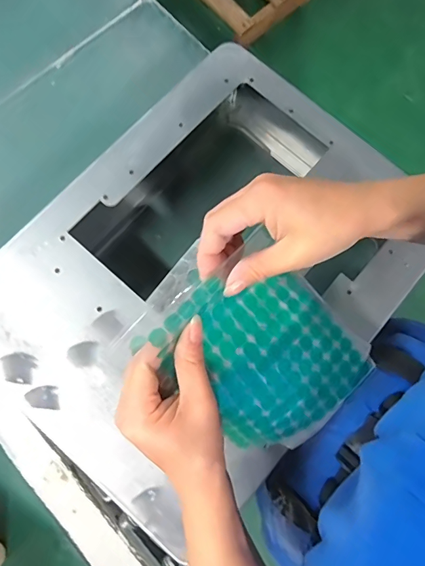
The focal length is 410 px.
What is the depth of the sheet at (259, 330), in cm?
29.5
